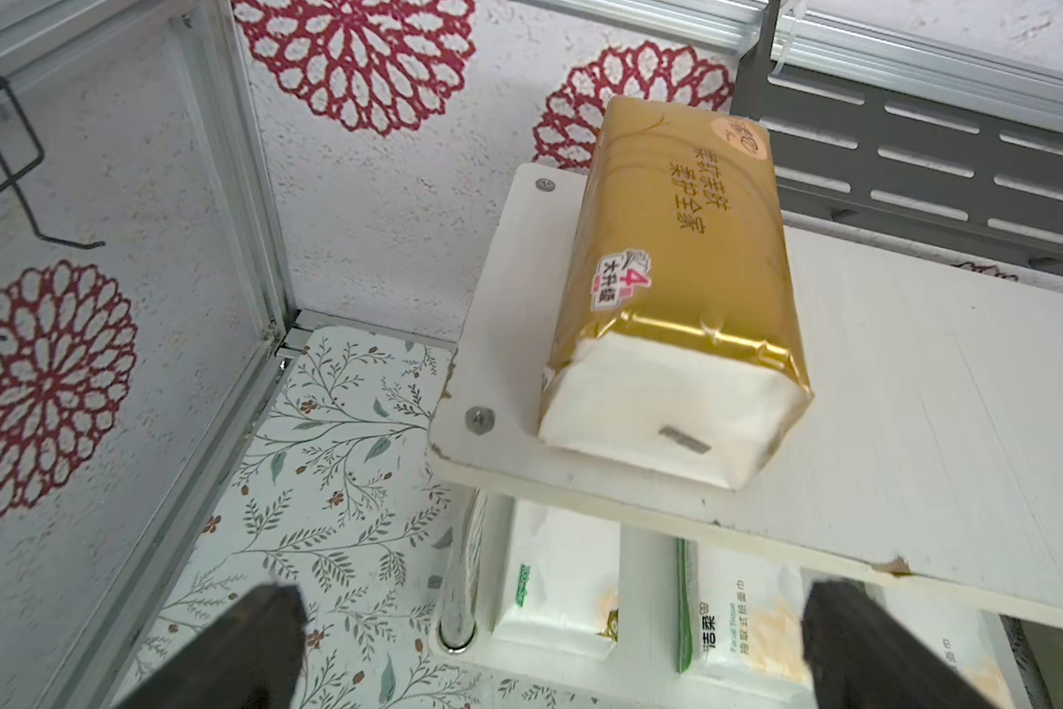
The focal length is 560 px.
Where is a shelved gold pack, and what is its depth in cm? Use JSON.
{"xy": [675, 372], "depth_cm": 17.9}
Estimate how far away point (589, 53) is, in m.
0.45
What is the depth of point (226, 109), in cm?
49.8
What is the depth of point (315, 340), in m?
0.65
